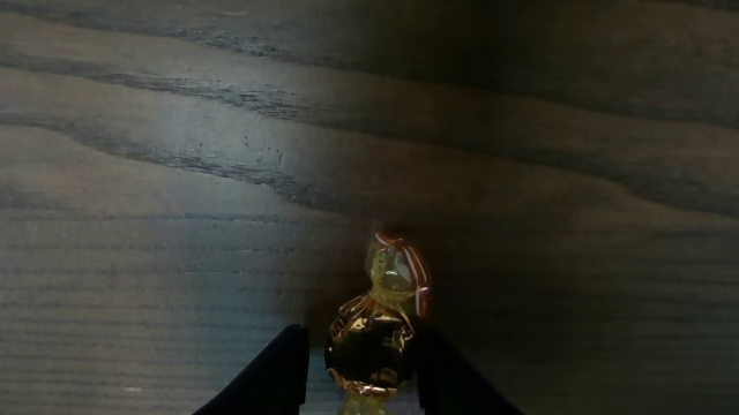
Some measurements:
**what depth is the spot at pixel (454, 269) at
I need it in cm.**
about 9.9 centimetres

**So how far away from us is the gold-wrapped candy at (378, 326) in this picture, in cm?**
about 8.7 centimetres

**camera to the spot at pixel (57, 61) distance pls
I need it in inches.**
about 3.5 inches

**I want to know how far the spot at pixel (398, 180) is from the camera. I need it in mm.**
about 94 millimetres

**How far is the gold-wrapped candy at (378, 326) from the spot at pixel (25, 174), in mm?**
about 95 millimetres

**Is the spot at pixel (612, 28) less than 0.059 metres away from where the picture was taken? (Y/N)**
N

